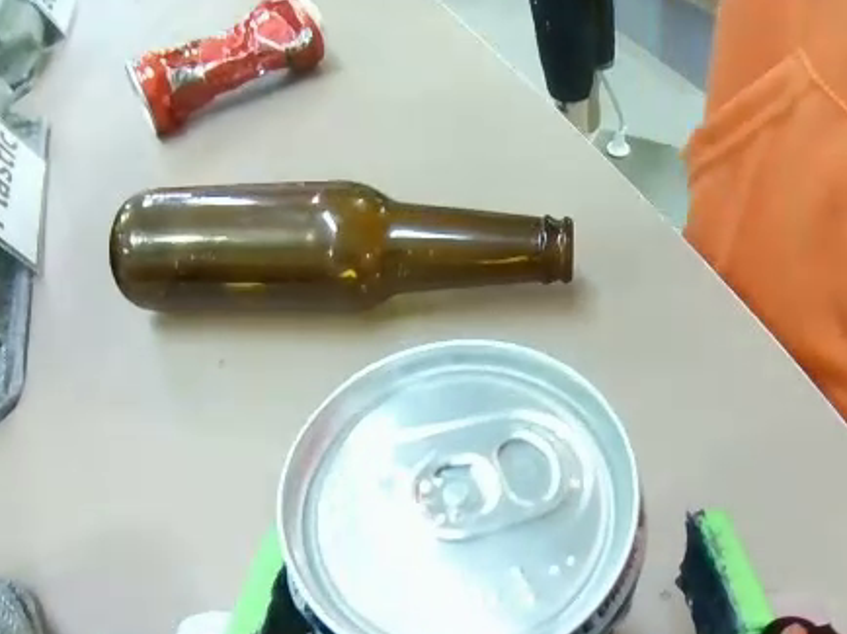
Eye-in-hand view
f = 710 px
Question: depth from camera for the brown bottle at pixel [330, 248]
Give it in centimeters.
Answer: 26.4 cm.

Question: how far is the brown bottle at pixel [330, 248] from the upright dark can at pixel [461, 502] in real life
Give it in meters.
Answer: 0.179 m.

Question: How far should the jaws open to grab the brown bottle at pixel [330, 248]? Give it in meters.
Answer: 0.051 m.

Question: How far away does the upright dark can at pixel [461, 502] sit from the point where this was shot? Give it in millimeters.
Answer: 103 mm.

